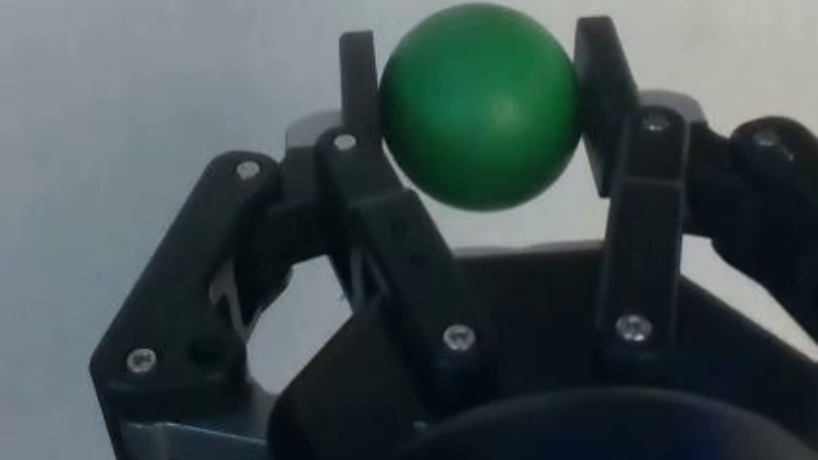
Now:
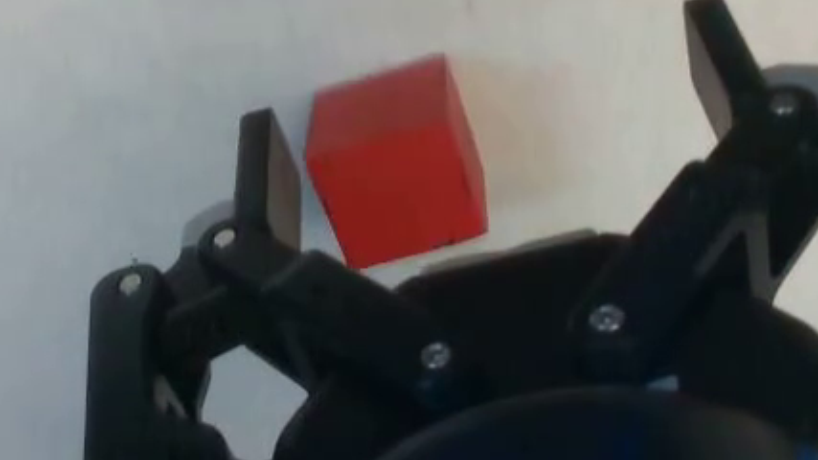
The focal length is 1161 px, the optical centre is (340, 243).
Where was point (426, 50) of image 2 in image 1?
out of view
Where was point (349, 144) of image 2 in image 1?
out of view
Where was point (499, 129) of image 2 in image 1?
out of view
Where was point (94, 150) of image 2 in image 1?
out of view
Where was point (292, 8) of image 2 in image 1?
out of view
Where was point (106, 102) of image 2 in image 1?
out of view
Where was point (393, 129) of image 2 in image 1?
out of view
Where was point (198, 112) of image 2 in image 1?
out of view
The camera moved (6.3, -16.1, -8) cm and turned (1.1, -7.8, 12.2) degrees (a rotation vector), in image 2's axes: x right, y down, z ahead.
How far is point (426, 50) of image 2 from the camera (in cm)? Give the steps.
Same point in image 1: out of view, so can't triangulate
Depth by eye ≈ 40.5 cm
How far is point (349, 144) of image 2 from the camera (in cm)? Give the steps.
Same point in image 1: out of view, so can't triangulate
Depth by eye ≈ 37.3 cm
